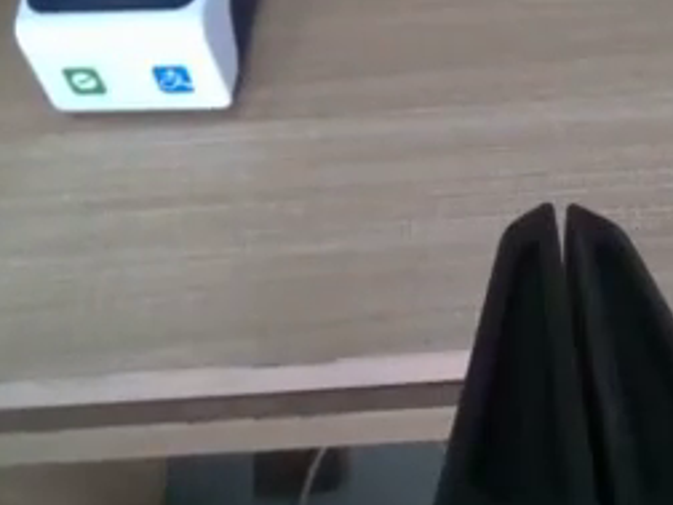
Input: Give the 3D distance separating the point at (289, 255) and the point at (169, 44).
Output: Roughly 0.113 m
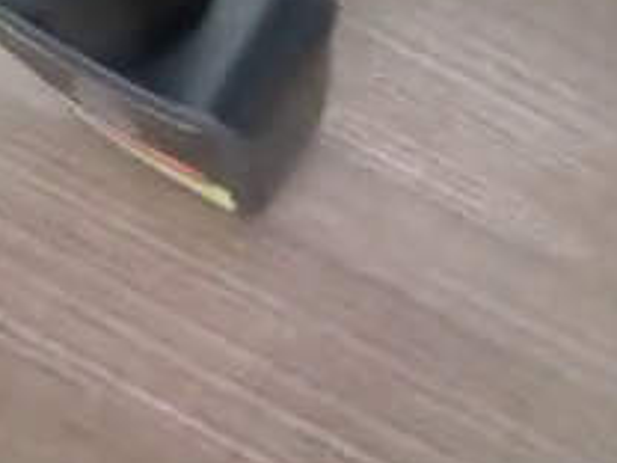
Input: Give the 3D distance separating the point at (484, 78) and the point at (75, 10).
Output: Roughly 0.144 m
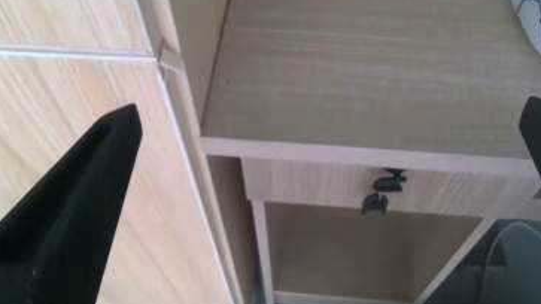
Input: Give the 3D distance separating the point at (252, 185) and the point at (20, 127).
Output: Roughly 0.222 m
